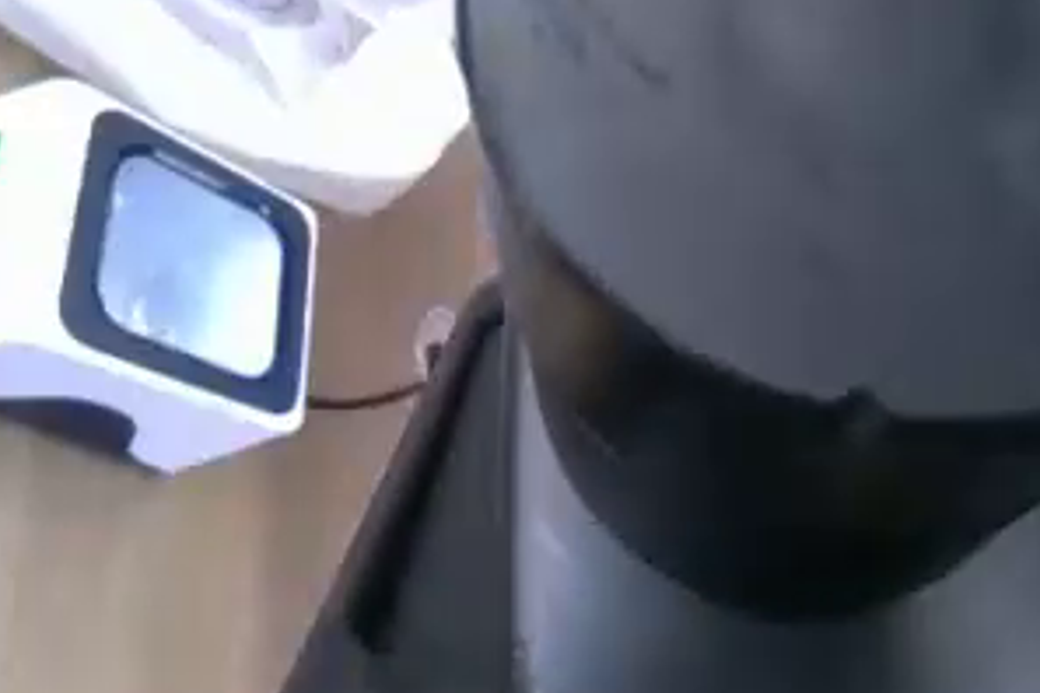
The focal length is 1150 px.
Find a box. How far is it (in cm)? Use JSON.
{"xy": [106, 292], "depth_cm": 35.3}
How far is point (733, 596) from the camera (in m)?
0.07
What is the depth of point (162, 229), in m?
0.38
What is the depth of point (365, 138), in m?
0.52
